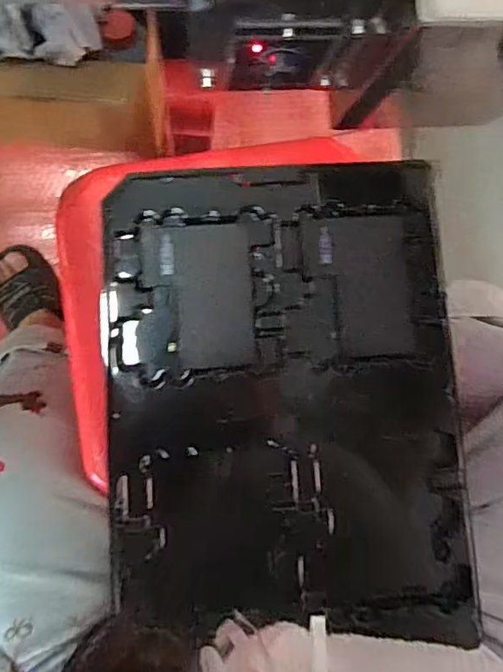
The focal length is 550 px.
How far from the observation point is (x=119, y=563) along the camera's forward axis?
353mm

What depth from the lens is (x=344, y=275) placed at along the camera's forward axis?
0.353 m

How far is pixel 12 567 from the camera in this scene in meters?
0.525

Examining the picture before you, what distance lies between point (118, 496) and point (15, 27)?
515 mm

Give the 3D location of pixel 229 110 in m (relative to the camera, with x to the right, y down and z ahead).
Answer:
(-0.039, -0.408, 0.923)

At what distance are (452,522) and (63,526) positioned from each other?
0.346 metres

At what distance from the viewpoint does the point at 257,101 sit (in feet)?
2.974

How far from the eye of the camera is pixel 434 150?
1026 mm

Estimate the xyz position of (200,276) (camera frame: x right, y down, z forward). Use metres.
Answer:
(-0.032, -0.040, 0.344)

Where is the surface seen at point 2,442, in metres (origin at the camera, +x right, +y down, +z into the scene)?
(-0.235, 0.092, 0.554)

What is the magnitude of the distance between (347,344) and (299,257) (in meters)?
0.063

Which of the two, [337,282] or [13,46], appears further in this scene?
[13,46]

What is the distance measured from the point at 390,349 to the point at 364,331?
0.76 inches

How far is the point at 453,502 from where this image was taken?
36.7 centimetres

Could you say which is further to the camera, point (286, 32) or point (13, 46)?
point (13, 46)

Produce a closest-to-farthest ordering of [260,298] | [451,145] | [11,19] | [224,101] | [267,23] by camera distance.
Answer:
[267,23] → [260,298] → [11,19] → [224,101] → [451,145]

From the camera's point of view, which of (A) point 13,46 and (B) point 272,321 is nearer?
(B) point 272,321

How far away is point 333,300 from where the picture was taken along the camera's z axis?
355mm

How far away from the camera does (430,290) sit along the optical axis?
13.92 inches

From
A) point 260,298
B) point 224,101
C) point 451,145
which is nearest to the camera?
point 260,298

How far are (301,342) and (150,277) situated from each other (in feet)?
0.336

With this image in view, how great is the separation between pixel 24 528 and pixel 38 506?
0.020 meters

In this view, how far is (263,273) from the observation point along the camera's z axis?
0.344 m
